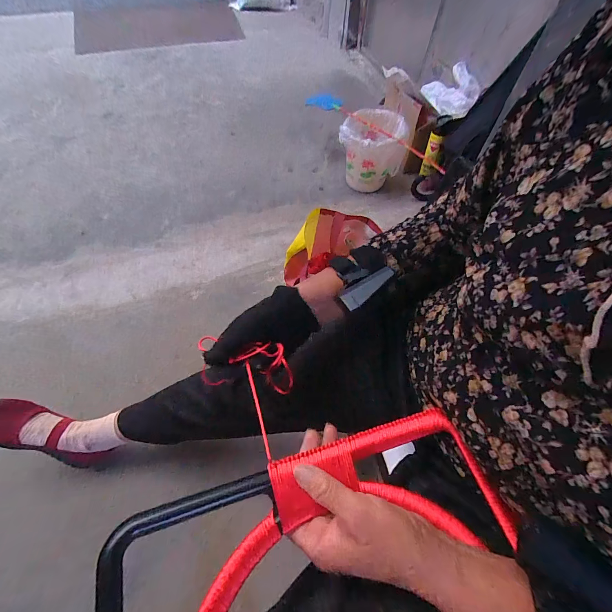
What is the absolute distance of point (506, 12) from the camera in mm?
941

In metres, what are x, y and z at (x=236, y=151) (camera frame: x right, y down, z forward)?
(-0.301, -0.668, 1.333)

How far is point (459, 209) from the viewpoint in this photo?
12.66 inches

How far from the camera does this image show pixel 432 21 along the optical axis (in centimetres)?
165.8

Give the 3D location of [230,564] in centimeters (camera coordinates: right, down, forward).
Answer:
(-5.7, 19.5, 23.2)

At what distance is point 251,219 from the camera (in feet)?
3.88

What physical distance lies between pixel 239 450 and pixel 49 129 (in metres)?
1.78

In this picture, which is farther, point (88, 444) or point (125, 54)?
point (125, 54)

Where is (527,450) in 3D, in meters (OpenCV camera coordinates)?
(0.151, 0.099, 0.210)

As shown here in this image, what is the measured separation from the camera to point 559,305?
0.18 m

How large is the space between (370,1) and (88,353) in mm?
1993

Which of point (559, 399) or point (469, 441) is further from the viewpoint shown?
point (469, 441)

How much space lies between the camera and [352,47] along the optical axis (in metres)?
1.73

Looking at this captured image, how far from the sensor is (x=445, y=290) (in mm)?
368

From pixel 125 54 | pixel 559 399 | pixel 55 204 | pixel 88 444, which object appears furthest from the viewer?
pixel 125 54

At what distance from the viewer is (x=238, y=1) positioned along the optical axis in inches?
75.16

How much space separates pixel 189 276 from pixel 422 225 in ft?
2.77

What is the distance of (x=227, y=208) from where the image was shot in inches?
49.30

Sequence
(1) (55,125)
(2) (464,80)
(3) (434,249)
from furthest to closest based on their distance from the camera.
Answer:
(1) (55,125)
(2) (464,80)
(3) (434,249)

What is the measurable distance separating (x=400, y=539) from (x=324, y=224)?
681 mm

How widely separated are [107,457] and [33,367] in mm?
347

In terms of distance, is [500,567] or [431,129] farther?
[431,129]

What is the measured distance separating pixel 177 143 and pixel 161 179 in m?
0.24
